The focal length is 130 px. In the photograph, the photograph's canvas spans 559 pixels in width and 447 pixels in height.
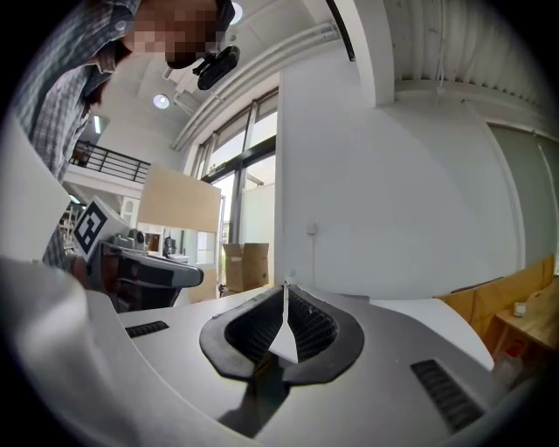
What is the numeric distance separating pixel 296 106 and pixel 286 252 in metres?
1.837

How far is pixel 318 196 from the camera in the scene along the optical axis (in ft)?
3.635

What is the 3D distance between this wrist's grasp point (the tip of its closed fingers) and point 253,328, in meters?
0.042

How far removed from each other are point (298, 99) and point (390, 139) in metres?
1.334

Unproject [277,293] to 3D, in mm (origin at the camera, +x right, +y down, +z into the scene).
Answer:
(-6, 57, 97)

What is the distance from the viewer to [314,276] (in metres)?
1.030

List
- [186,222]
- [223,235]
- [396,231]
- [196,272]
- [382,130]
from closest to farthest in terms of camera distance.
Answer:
1. [196,272]
2. [396,231]
3. [382,130]
4. [186,222]
5. [223,235]

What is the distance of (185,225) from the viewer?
1345 mm

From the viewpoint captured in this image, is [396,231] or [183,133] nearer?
[396,231]

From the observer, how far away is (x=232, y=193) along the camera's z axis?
215.5 cm

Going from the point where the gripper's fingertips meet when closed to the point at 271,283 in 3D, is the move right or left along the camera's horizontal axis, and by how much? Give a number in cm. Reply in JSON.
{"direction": "left", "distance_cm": 13.2}

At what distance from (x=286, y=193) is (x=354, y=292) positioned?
104.1cm

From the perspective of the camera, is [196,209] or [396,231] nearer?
[396,231]

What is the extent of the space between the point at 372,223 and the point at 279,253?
0.815 metres

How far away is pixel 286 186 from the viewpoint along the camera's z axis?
129.7 cm

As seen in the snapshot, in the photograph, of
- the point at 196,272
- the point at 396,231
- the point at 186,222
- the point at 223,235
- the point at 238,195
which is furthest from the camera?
the point at 223,235

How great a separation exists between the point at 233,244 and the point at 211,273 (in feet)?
2.921

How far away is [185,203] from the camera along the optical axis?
4.451ft

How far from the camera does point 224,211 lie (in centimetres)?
252.8

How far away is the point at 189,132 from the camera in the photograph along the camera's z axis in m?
3.420

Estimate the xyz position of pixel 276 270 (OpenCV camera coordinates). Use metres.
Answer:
(-0.074, 0.448, 1.188)

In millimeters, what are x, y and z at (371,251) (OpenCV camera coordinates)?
(625, 211, 832)

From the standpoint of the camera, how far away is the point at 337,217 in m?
1.002

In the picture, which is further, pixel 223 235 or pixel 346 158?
pixel 223 235

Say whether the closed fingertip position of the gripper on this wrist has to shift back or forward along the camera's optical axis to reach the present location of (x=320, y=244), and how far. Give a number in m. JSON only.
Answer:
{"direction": "forward", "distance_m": 0.940}

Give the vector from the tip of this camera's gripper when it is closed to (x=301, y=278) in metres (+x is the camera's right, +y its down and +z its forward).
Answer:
(0.157, 0.428, 0.975)

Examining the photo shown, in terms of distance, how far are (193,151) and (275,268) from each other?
16.232 feet
